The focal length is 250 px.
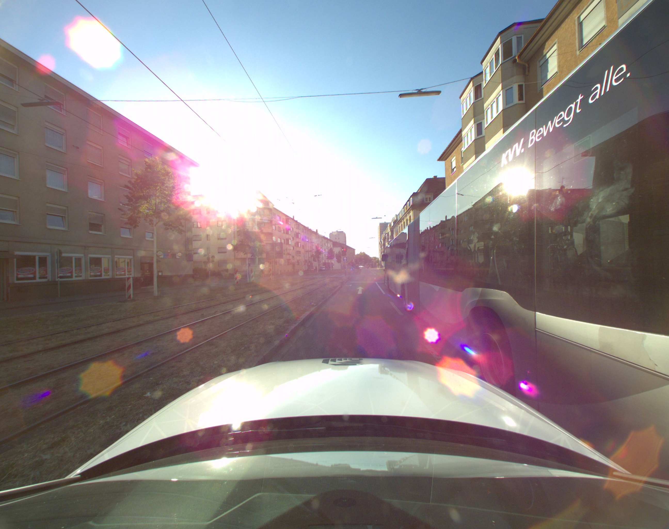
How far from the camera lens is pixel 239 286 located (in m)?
19.3

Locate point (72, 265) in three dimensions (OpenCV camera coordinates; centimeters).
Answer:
(-1923, 20, 1803)

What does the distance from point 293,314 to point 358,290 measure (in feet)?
28.8

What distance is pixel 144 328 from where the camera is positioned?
660 centimetres

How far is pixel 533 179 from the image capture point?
2020 millimetres

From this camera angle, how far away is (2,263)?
14678mm

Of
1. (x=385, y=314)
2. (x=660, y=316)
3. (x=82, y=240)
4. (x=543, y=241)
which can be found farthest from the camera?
(x=82, y=240)

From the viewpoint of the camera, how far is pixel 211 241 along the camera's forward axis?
52.5 metres

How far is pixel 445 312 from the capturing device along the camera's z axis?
4156 mm

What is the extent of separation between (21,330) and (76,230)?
648 inches

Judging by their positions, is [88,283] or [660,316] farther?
[88,283]

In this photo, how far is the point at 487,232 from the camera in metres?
6.50

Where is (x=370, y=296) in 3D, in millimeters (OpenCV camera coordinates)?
(1611, 1659, 12736)

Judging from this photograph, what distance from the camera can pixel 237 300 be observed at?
12.0 meters

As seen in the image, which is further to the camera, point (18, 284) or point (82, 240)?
point (82, 240)

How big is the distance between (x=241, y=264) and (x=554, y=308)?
5611 centimetres

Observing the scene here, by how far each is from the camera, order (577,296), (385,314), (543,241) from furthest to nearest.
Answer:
1. (385,314)
2. (543,241)
3. (577,296)

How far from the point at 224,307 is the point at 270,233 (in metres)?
49.3

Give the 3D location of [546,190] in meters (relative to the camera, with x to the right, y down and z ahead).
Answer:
(1.64, -0.57, 1.98)

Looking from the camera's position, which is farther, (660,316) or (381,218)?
(381,218)

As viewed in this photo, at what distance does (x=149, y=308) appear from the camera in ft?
32.8

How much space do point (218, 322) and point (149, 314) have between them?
344cm

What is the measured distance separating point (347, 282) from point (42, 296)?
69.1 feet
